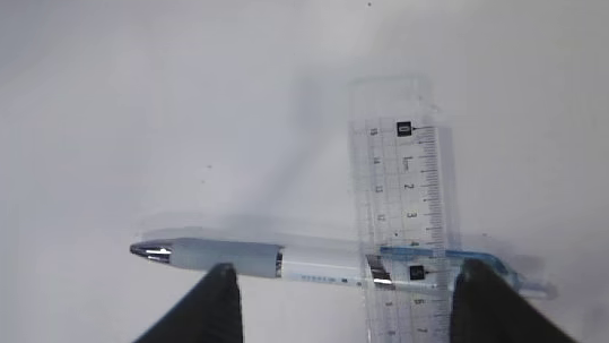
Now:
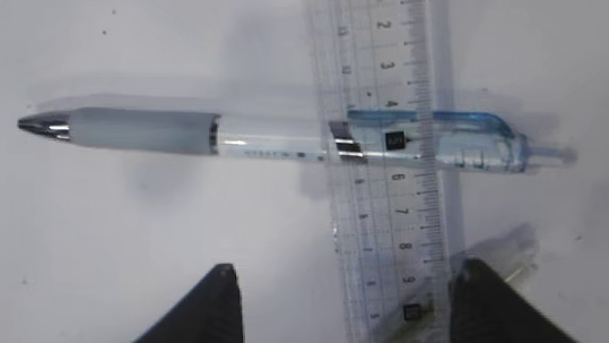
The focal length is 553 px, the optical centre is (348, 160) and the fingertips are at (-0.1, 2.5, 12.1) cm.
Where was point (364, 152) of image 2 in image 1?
[393, 280]
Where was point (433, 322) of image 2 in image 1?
out of view
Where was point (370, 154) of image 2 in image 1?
[397, 282]
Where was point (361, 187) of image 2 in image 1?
[390, 309]
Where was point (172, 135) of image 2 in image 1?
[247, 261]
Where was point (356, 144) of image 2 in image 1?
[387, 273]
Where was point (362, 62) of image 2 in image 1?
[392, 212]
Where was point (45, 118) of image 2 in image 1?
[151, 244]
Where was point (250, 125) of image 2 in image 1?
[306, 255]
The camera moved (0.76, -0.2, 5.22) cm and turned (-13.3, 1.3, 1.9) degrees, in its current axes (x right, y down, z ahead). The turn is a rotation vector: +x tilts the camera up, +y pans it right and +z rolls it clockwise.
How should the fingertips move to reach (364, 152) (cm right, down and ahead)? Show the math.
Same point in image 1: (393, 280)
Lens distortion: small
Corrected for the turn = (393, 280) rotated by (13.3, -1.3, -1.9) degrees = (381, 148)
Shift in x = 381 - 364 = 17 px
Pixels from centre = 381 - 348 = 33 px
Depth = (focal length * move right - pixels from centre * move ahead) / shift = (553 * 0.76 - 33 * 5.22) / 17 = (420.28 - 172.26) / 17 = 248.02 / 17 = 14.6 cm
Right of the camera = (x - centre x) * depth / focal length = (364 - 348) * 14.6 / 553 = 0.4 cm
Down from the camera = (y - centre y) * depth / focal length = (152 - 160) * 14.6 / 553 = -0.2 cm
From the fingertips = (right, down, depth) - fingertips = (0.4, -0.2, 14.6) - (-0.1, 2.5, 12.1) = (0.5, -2.7, 2.5) cm
Would closing now pinch that exact spot? no
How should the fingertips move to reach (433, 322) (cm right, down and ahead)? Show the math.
Same point in image 1: out of view, so can't triangulate
Estimated depth ~ 16.1 cm
Right of the camera = (x - centre x) * depth / focal length = (433 - 348) * 16.1 / 553 = 2.5 cm
Down from the camera = (y - centre y) * depth / focal length = (322 - 160) * 16.1 / 553 = 4.7 cm
From the fingertips = (right, down, depth) - fingertips = (2.5, 4.7, 16.1) - (-0.1, 2.5, 12.1) = (2.6, 2.2, 4.0) cm
Would closing now pinch that exact spot? no
